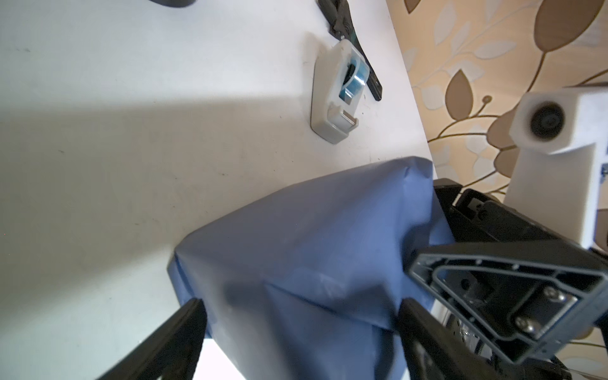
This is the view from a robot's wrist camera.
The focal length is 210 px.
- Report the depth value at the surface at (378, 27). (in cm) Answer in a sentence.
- From where the picture was taken, the surface at (378, 27) is about 46.8 cm away.
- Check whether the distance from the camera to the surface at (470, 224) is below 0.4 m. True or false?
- true
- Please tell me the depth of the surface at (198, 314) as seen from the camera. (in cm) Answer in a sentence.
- From the viewpoint of this photo, the surface at (198, 314) is 9.0 cm away.
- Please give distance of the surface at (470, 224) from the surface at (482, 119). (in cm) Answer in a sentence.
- From the surface at (470, 224) to the surface at (482, 119) it is 49.3 cm.
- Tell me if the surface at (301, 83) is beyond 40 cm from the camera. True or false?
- false
